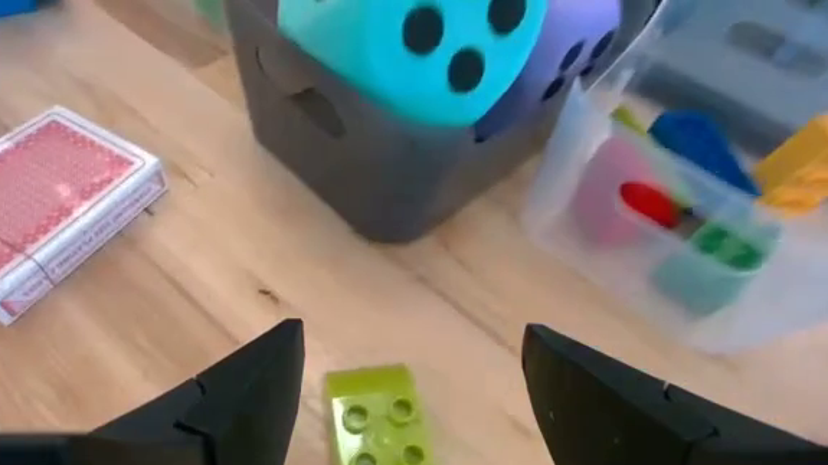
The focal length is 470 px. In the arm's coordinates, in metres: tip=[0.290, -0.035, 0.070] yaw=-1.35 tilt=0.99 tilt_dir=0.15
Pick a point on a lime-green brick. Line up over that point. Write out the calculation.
Lime-green brick: at (376, 431)
Going straight down, the gripper lands at: (378, 423)
Gap right in the picture: about -0.001 m
Gap up in the picture: about -0.003 m
Picture right, in the arm's axes = (cos(yaw), sin(yaw)) = (cos(-1.35), sin(-1.35)) = (0.219, -0.976)
Picture up, in the arm's axes = (-sin(yaw), cos(yaw)) = (0.976, 0.219)
Move = gap right * picture right + gap up * picture up = -0.001 * (0.219, -0.976) + (-0.003) * (0.976, 0.219) = (-0.003, 0.000) m
New position = tip + move = (0.290, -0.035) + (-0.003, 0.000) = (0.287, -0.035) m
Length of the move = sqrt((-0.003)^2 + 0.000^2) = 0.003 m
Already lined up (within 0.02 m)? 0.003 < 0.02, so yes
